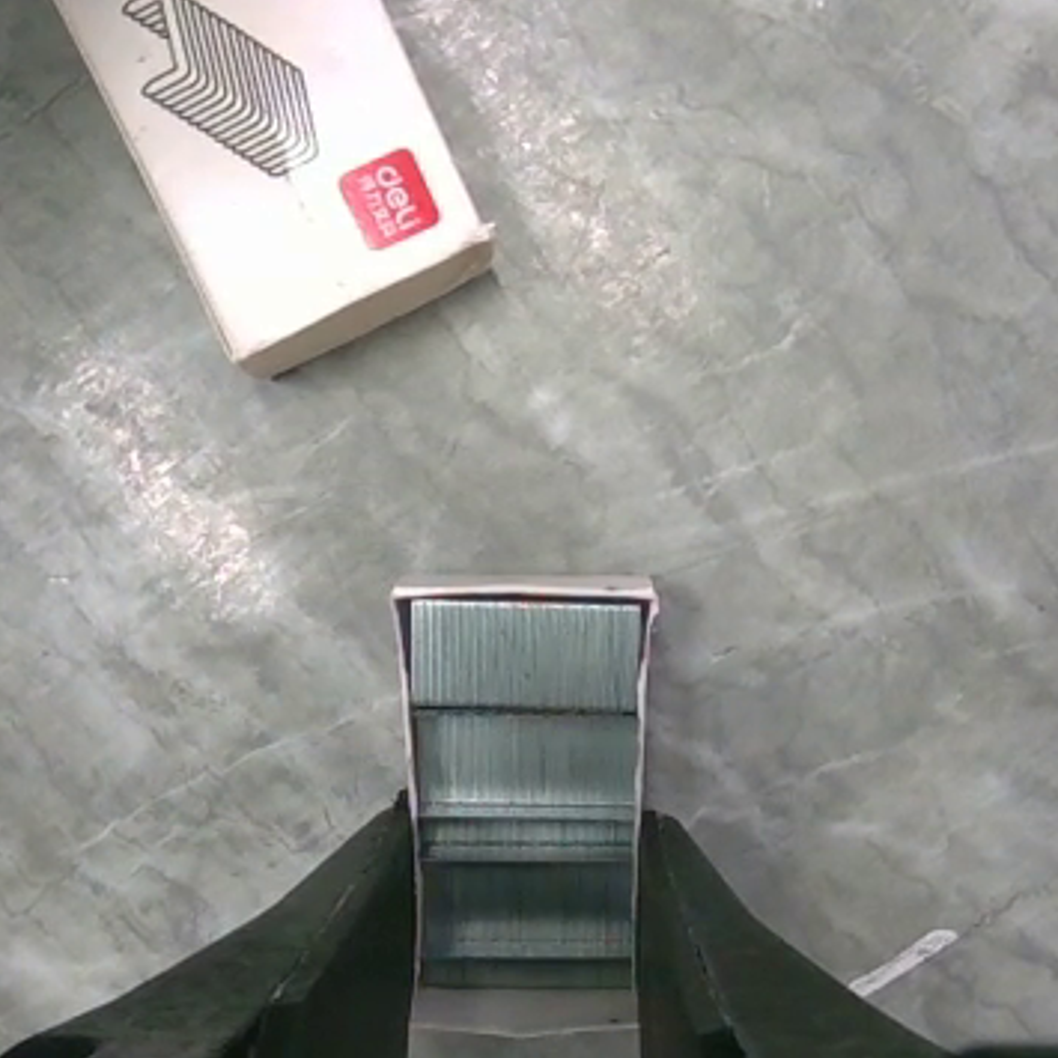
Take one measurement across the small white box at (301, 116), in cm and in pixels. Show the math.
Actual size ≈ 2.9 cm
Endpoints: (152, 189), (407, 66)
Size in the image = √((407 - 152)² + (189 - 66)²) = 283 px
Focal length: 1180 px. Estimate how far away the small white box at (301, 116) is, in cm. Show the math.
Distance from the camera = focal length · actual size / size in the image = 1180 · 2.9 / 283 = 12.1 cm
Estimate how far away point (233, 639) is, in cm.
14.7
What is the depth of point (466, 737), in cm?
13.6
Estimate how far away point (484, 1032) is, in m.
0.150
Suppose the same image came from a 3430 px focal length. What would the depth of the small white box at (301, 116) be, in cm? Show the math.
Distance from the camera = focal length · actual size / size in the image = 3430 · 2.9 / 283 = 35.1 cm
